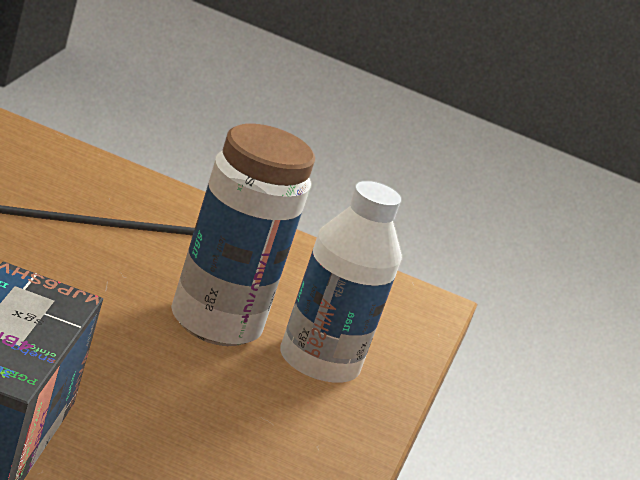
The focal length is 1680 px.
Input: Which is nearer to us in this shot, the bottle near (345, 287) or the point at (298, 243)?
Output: bottle near (345, 287)
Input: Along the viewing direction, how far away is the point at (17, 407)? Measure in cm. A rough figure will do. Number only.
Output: 84
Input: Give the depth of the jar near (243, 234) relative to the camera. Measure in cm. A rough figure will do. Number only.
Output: 105
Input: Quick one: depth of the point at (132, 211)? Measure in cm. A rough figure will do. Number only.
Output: 122
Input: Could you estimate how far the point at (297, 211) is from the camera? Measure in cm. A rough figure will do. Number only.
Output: 106
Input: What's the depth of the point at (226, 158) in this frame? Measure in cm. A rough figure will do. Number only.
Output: 104
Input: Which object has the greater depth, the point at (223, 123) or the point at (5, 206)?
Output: point at (223, 123)
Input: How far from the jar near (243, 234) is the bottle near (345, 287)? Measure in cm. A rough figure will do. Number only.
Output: 7
